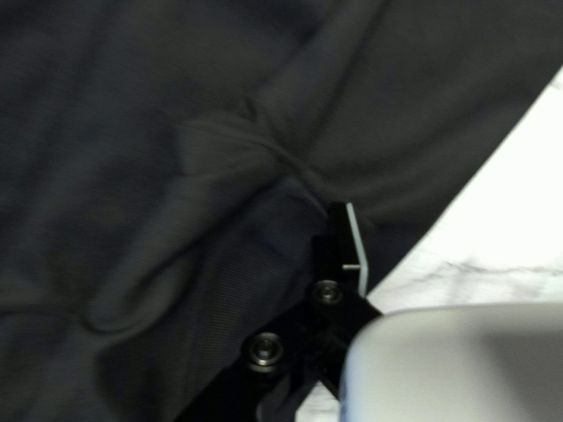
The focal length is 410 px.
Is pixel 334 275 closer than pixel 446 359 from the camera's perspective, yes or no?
No

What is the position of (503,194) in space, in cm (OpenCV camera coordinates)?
(11.7, -0.9, 21.3)

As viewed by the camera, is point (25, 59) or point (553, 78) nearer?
point (25, 59)

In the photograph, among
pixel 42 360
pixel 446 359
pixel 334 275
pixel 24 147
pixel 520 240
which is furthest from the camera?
pixel 520 240

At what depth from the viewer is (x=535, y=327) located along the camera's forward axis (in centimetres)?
7.1

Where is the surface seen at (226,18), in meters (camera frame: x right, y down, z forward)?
(-0.018, -0.063, 0.135)

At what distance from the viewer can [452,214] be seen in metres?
0.209

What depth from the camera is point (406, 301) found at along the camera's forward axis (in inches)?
8.92

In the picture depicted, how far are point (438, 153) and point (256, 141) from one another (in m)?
0.081

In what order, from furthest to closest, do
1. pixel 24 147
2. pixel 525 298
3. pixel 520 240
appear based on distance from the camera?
pixel 525 298, pixel 520 240, pixel 24 147

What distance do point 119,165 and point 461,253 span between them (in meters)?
0.178

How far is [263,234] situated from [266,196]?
0.017 meters

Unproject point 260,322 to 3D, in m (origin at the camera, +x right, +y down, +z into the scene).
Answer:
(-0.009, 0.047, 0.174)

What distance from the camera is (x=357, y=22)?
143 mm

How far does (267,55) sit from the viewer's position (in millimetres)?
142

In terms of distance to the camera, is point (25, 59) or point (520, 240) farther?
point (520, 240)

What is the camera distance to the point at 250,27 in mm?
138

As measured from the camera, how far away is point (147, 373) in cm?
16.8

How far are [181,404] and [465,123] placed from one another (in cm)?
16.9

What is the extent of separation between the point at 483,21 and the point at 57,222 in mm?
174

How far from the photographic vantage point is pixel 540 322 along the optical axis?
7.2 cm

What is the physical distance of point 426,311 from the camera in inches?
3.00

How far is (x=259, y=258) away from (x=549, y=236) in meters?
0.181
